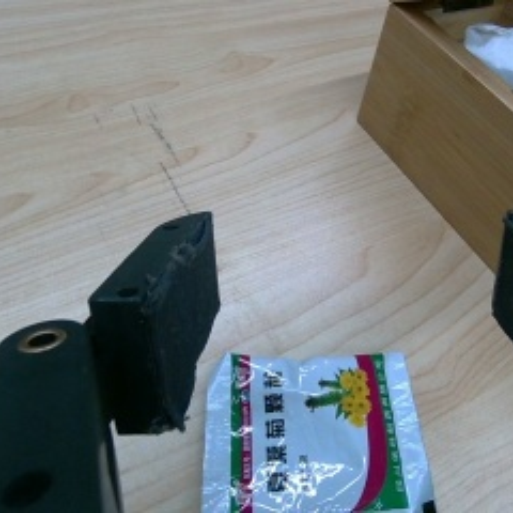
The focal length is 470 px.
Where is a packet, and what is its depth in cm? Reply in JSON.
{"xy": [313, 432], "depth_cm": 16.8}
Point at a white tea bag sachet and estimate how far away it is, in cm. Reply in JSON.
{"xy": [501, 48], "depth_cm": 24.3}
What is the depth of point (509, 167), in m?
0.205
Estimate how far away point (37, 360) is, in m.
0.066
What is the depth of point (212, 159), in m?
0.248
